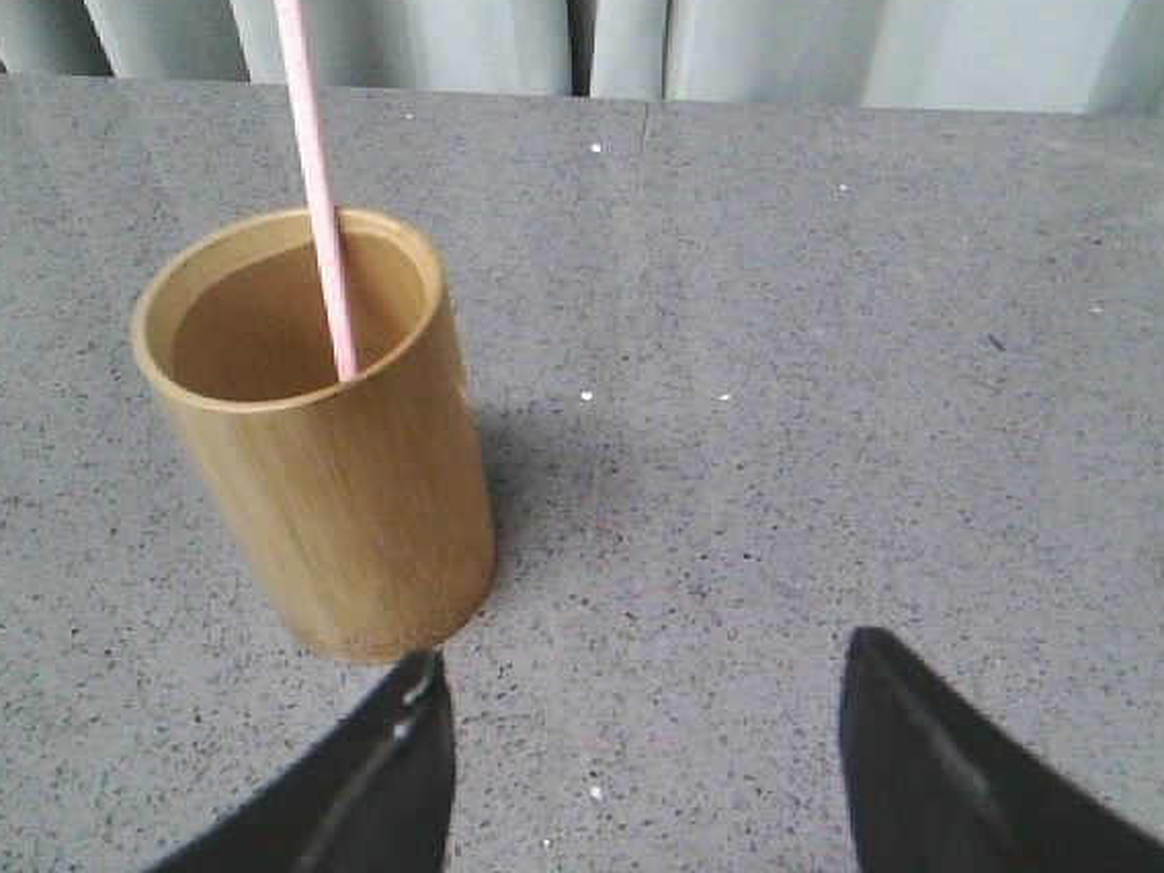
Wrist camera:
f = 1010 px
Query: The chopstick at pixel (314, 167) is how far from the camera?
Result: 28.2 centimetres
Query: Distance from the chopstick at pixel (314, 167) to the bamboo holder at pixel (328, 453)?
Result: 8.5 centimetres
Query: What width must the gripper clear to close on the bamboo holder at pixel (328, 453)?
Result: 7.5 centimetres
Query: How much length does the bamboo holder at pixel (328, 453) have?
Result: 14.5 centimetres
